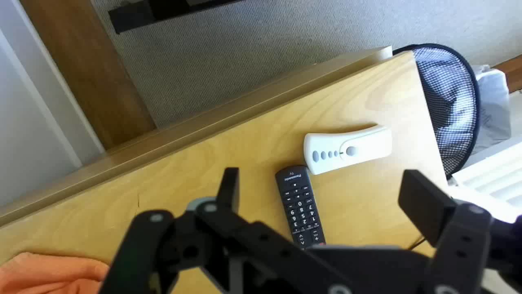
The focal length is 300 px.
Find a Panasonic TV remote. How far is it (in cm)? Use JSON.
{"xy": [301, 204], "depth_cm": 46.1}
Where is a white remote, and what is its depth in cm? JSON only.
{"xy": [348, 150], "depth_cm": 44.9}
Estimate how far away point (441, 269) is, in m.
0.08
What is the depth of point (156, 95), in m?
1.19
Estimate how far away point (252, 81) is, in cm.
121.1
